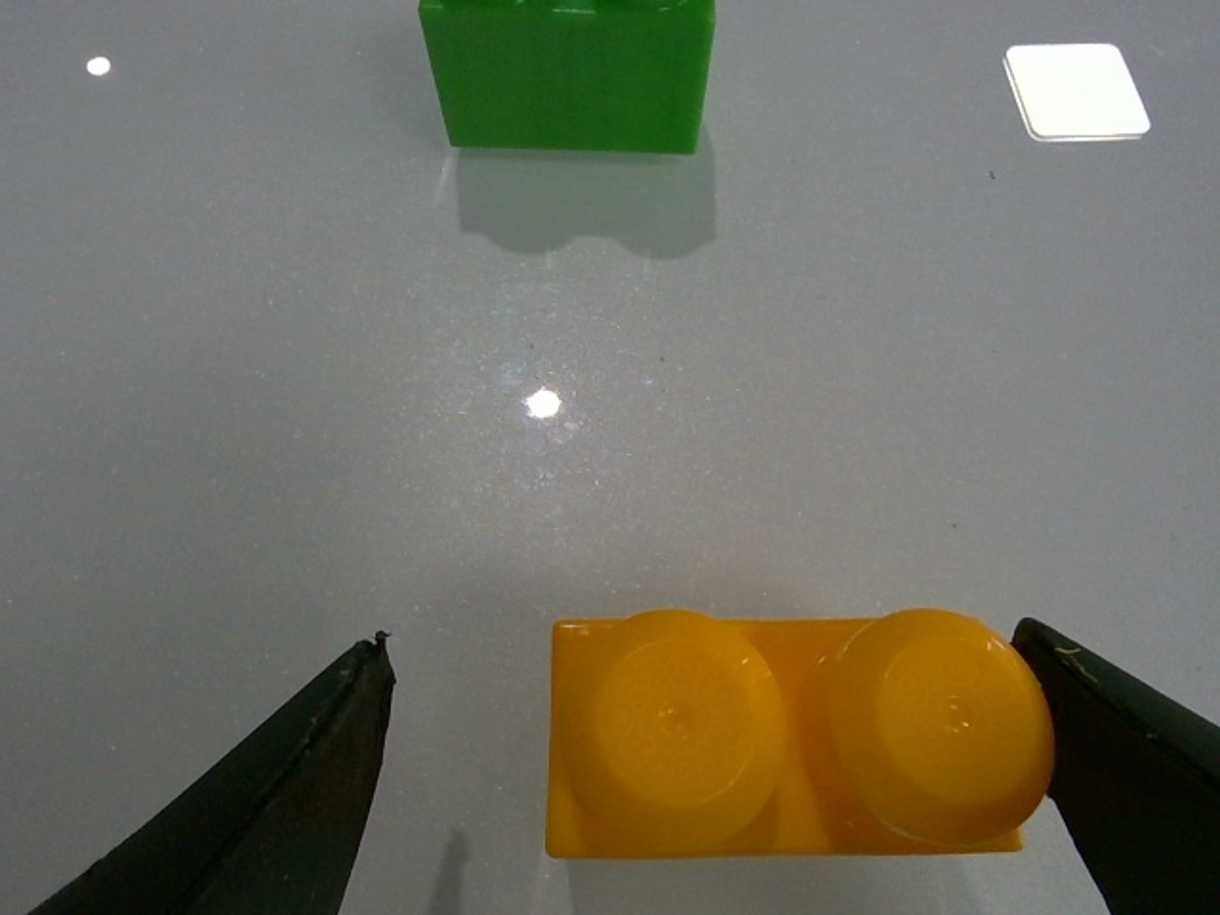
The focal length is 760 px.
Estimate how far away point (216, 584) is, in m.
0.154
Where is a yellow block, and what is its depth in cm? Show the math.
Pixel: (891, 734)
Opposite edges: (551, 733), (1051, 733)
Apparent span = 1051 - 551 = 500 px
Real span ≈ 5.6 cm
Depth = focal length · real span / apparent span = 760 · 5.6 / 500 = 8.5 cm
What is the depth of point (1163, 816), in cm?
7.6
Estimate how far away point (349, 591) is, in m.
0.154
